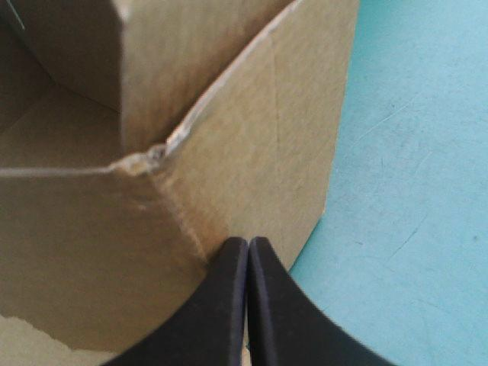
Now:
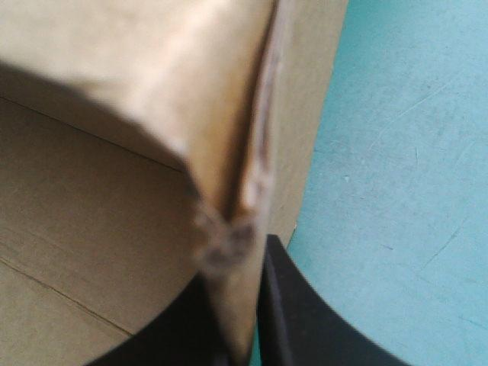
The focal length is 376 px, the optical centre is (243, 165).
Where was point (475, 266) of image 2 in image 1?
[432, 257]
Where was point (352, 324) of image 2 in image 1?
[328, 308]
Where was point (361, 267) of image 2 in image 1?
[336, 259]
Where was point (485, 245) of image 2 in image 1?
[441, 238]
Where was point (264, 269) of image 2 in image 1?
on the gripper
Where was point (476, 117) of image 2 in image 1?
[433, 130]
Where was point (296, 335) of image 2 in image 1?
on the gripper
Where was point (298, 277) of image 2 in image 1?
on the gripper
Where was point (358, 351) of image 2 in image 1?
on the gripper
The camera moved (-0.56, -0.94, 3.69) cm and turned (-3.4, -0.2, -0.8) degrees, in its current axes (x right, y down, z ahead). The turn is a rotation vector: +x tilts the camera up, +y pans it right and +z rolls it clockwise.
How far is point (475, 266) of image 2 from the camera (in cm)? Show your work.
Same point in image 1: (432, 257)
Lens distortion: small
Without the rotation = (432, 257) rotated by (3.4, 0.2, 0.8) degrees = (430, 236)
Disparity in x = 430 - 475 = -45 px
Pixels from centre = 430 - 243 = 187 px
Depth = (focal length · move right - pixels from centre · move ahead) / disparity = (376 · (-0.56) - 187 · 3.69) / (-45) = (-210.56 - 690.03) / (-45) = -900.59 / (-45) = 20.0 cm
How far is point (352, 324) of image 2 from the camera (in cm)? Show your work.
Same point in image 1: (328, 308)
Lens distortion: small
Without the rotation = (328, 308) rotated by (3.4, 0.2, 0.8) degrees = (326, 284)
Disparity in y = 284 - 324 = -40 px
Pixels from centre = 284 - 165 = 119 px
Depth = (focal length · move down - pixels from centre · move ahead) / disparity = (376 · (-0.94) - 119 · 3.69) / (-40) = (-353.44 - 439.11) / (-40) = -792.55 / (-40) = 19.8 cm
